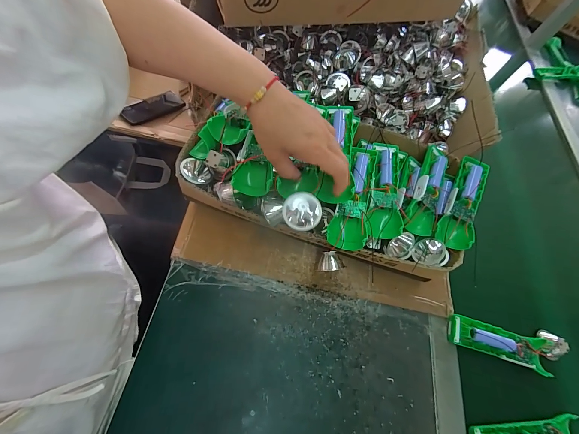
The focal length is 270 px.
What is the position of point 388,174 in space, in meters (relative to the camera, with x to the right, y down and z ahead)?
(0.144, -0.061, 0.388)

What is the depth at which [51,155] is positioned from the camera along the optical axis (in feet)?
0.602

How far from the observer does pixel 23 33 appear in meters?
0.173

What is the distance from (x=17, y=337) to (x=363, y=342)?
360 millimetres

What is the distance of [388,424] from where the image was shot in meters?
0.334

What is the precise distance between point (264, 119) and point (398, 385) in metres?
0.373

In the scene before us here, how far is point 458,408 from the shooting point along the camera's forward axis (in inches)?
13.57

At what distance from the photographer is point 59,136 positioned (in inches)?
7.41

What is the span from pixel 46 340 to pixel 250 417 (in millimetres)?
236

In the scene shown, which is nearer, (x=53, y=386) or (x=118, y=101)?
(x=53, y=386)

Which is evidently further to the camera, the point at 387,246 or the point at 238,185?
the point at 387,246

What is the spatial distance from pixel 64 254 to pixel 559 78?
110.1 centimetres

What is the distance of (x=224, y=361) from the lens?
34.1 cm

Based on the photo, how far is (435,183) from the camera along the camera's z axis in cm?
40.0

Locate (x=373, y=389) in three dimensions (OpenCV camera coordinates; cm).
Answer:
(11.1, 22.6, 35.2)

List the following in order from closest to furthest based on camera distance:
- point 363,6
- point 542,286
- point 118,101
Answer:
point 118,101 < point 363,6 < point 542,286

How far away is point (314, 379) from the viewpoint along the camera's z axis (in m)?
0.349

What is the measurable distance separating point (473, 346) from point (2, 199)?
51.8cm

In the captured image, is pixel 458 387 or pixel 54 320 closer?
pixel 54 320

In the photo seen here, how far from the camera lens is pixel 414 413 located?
1.125 feet

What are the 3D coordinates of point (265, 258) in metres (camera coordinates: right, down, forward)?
(-0.036, 0.062, 0.404)

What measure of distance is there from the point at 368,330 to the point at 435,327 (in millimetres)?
103

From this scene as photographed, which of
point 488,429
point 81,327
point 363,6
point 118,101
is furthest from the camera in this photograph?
point 363,6
